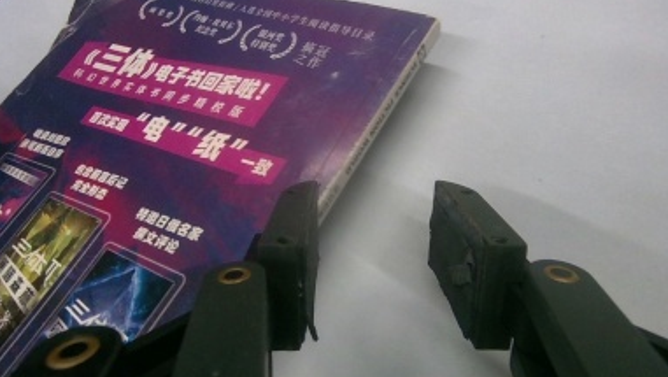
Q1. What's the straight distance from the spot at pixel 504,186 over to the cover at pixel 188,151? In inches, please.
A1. 4.3 inches

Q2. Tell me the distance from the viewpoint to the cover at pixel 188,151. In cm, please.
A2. 14.0 centimetres

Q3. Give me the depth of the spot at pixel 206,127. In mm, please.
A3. 145 millimetres

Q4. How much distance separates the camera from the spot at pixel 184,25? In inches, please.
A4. 7.2 inches

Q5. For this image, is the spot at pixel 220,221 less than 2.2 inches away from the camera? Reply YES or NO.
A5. NO

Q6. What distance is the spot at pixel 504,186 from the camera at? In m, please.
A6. 0.117 metres

